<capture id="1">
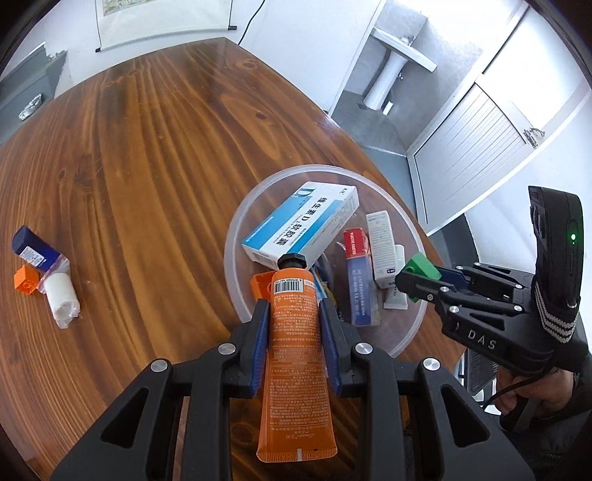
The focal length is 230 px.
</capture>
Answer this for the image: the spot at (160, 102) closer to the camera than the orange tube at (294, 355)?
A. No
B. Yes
A.
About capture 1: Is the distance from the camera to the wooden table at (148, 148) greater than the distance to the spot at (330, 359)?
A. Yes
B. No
A.
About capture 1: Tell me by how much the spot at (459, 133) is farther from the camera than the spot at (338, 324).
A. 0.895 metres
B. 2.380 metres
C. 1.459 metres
A.
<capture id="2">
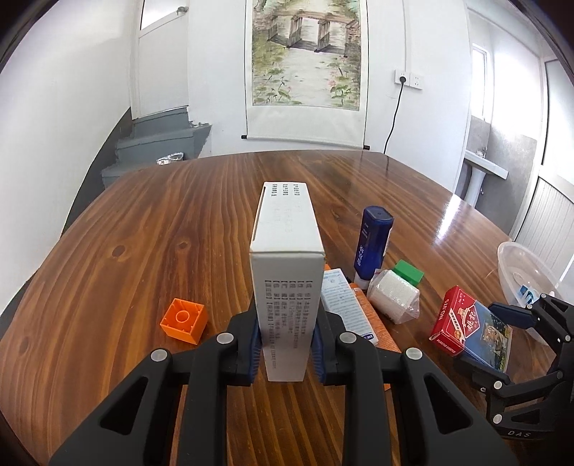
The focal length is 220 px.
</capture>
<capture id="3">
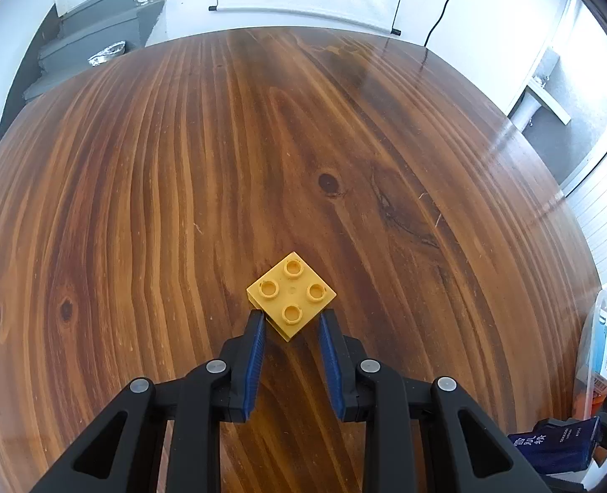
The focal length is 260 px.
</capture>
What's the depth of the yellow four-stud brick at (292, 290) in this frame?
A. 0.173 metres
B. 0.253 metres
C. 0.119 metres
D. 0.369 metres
C.
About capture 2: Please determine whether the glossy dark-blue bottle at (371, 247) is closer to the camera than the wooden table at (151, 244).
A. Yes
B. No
A.
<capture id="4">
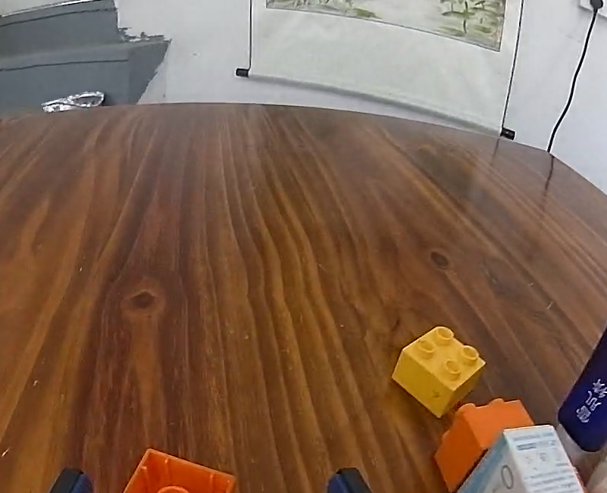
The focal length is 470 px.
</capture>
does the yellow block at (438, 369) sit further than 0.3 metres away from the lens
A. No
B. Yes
A.
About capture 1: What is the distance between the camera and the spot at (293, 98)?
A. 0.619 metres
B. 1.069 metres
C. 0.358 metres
C.
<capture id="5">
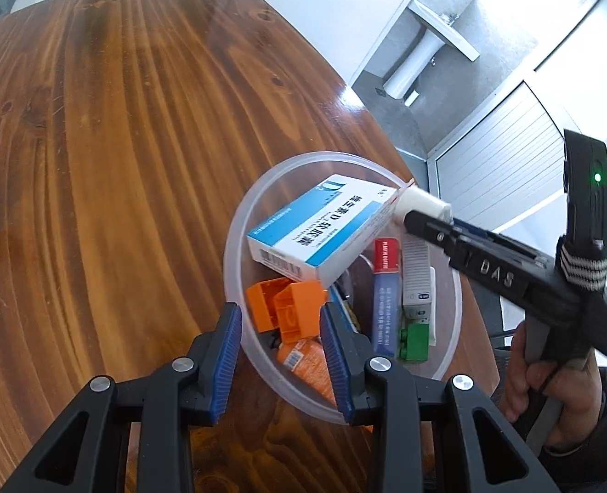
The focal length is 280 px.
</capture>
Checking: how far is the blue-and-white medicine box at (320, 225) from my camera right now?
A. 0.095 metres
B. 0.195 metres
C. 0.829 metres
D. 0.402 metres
B.
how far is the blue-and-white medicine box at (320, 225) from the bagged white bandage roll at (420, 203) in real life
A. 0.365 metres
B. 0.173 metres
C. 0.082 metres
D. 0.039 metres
C.
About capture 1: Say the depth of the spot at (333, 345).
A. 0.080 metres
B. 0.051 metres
A.
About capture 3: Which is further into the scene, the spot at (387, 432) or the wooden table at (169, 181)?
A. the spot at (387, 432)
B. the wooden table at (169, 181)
B.
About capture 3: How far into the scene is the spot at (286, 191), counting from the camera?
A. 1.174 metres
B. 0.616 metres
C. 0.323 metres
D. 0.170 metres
D.
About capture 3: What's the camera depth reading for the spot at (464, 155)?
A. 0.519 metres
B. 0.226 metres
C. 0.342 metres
B.
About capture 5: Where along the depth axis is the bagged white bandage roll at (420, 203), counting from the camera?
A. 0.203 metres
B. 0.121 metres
A.
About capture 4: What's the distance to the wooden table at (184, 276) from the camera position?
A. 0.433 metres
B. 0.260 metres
B.
